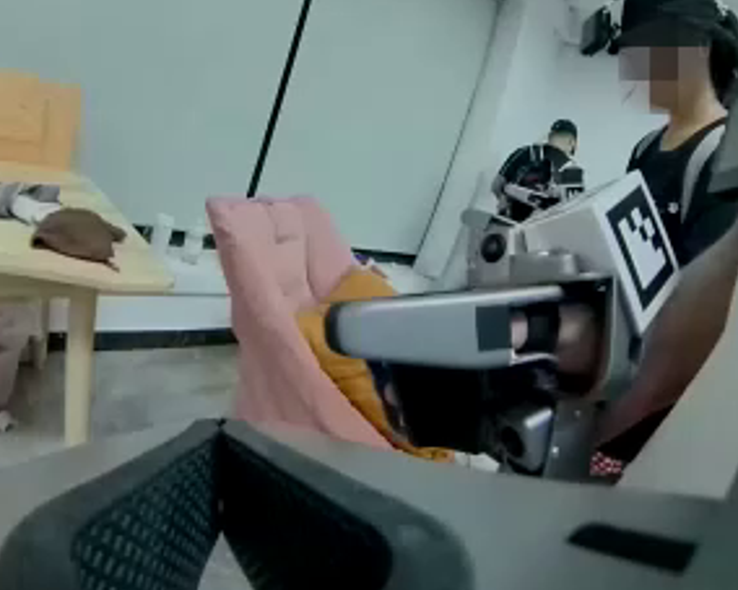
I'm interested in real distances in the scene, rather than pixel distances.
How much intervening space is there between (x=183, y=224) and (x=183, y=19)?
0.867 m

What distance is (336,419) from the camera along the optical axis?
62.5 cm

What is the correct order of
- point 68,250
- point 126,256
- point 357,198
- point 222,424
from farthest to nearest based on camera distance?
1. point 357,198
2. point 126,256
3. point 68,250
4. point 222,424

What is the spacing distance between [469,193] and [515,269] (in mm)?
2946

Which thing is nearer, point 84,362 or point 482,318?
point 482,318

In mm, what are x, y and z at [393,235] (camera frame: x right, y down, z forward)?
(180, -414, 2847)

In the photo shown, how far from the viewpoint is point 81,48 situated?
925 millimetres

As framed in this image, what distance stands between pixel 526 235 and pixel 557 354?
0.073m

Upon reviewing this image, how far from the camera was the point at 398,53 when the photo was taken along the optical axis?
2114 millimetres

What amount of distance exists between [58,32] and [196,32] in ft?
1.799

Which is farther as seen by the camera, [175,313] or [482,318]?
[175,313]

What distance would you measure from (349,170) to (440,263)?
1216 mm

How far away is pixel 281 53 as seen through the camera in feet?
5.090

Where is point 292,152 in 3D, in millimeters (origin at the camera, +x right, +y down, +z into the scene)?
(-350, -707, 1850)

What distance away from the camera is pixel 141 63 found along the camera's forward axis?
1115 millimetres

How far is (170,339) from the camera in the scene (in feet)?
5.205

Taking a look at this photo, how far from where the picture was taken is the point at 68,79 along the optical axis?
37.04 inches

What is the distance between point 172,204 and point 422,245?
2103mm

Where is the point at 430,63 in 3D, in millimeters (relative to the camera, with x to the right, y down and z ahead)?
(475, -1438, 2367)

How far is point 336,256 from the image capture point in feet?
3.647

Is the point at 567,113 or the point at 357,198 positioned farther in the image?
the point at 567,113

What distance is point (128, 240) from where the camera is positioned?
601 millimetres

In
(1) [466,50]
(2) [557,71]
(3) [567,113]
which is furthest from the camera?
(3) [567,113]
